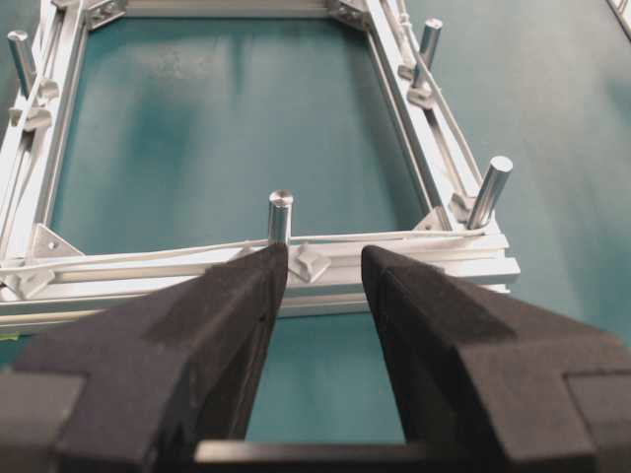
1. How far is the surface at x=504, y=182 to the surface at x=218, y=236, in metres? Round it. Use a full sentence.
The surface at x=504, y=182 and the surface at x=218, y=236 are 0.18 meters apart.
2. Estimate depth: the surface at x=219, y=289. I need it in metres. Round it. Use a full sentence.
From where the picture was taken, the surface at x=219, y=289 is about 0.11 meters away.
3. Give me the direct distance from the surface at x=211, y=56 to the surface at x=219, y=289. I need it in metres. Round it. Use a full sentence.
Going straight from the surface at x=211, y=56 to the surface at x=219, y=289 covers 0.46 meters.
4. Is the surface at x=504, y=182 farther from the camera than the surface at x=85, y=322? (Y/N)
Y
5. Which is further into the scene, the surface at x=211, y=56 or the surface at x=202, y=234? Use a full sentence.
In terms of distance to the camera, between the surface at x=211, y=56 and the surface at x=202, y=234 the larger belongs to the surface at x=211, y=56.
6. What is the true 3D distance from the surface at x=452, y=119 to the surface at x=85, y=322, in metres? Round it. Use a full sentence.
Measured in 3D, the distance from the surface at x=452, y=119 to the surface at x=85, y=322 is 0.40 meters.
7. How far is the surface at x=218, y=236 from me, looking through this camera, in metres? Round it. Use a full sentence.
The range from the camera to the surface at x=218, y=236 is 0.40 meters.
